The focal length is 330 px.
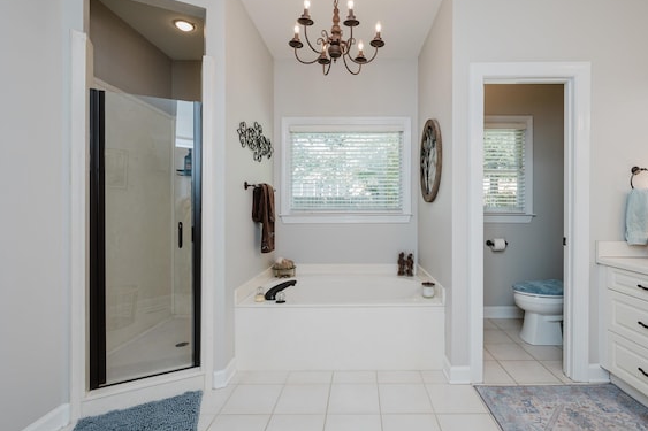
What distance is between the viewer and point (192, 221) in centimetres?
216

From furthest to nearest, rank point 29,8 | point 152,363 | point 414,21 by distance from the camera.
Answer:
point 414,21, point 152,363, point 29,8

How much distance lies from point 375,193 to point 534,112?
1829mm

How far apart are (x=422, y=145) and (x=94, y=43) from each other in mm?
2717

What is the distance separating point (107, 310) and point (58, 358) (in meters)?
0.31

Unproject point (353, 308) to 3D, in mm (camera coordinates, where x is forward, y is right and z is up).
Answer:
(2416, 219, -679)

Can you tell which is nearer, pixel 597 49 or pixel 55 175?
pixel 55 175

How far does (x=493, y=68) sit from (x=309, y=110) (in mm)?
1766

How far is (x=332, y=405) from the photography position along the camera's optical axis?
198 cm

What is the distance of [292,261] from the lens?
341 centimetres

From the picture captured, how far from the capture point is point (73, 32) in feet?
5.88

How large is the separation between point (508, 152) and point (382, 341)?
7.84ft

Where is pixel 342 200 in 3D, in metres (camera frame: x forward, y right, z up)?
(3.45, 0.19, 0.16)

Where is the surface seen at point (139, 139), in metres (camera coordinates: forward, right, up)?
(2.06, -1.16, 0.48)

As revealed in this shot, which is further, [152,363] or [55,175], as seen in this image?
[152,363]

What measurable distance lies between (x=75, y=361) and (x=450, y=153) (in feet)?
8.55

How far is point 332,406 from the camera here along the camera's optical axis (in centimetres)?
197

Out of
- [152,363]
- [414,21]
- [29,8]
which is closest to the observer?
[29,8]

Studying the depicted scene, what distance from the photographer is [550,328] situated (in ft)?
9.22

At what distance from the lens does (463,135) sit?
2.18 m

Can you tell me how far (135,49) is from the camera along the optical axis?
2769 mm

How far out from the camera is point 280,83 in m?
3.36
